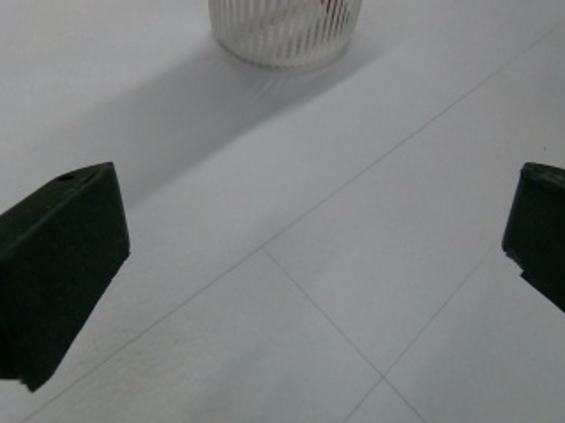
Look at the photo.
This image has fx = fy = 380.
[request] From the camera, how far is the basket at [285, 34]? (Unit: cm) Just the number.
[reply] 27.4
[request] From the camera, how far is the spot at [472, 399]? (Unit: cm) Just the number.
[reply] 18.8
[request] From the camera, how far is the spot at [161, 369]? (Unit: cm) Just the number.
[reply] 17.8
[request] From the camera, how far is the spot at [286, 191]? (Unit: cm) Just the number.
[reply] 24.2
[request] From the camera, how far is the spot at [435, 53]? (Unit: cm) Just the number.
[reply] 34.4
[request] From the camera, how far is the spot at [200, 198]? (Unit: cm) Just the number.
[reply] 23.1
